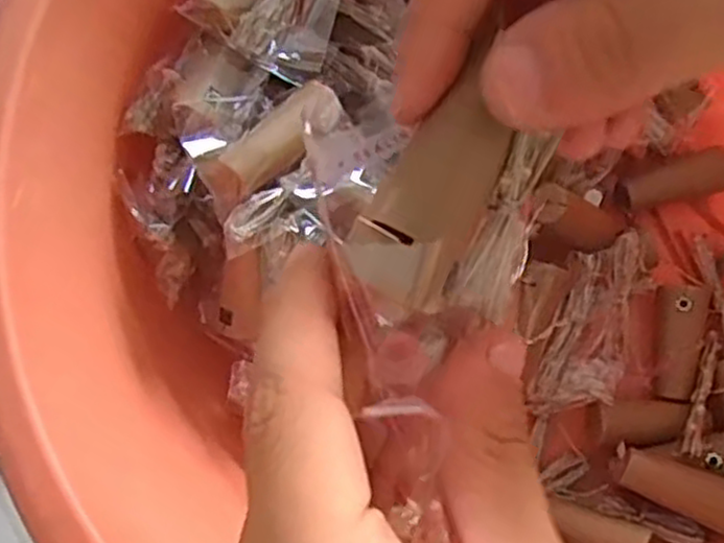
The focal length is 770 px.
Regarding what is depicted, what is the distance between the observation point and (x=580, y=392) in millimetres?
327

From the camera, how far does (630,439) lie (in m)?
0.328

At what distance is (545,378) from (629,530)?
6.8 centimetres

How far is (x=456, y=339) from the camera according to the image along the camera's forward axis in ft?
0.446

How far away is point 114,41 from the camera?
0.279m

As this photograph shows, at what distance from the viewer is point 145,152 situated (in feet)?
0.952

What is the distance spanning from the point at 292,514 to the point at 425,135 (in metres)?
0.067

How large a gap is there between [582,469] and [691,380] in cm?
6.1

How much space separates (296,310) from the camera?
13.1cm

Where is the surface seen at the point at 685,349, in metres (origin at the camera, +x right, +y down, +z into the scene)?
(0.141, 0.034, 0.334)

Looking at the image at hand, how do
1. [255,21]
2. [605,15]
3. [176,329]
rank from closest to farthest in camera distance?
[605,15] → [255,21] → [176,329]

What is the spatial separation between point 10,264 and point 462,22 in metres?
0.156

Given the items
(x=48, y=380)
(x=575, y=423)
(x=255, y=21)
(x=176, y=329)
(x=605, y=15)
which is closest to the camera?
(x=605, y=15)

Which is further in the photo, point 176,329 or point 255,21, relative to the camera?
point 176,329

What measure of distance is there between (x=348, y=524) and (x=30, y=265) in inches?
6.29

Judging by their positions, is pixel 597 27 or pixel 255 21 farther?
pixel 255 21

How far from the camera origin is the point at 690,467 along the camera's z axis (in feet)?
0.996

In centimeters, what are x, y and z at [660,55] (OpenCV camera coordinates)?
(4.6, -3.3, 11.8)

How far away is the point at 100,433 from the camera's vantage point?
0.776 ft

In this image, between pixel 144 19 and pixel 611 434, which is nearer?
pixel 144 19

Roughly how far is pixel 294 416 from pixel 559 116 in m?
0.066

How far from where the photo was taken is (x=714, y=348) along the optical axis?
1.117 feet

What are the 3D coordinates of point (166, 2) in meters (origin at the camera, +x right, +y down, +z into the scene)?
(-0.075, -0.103, 0.293)
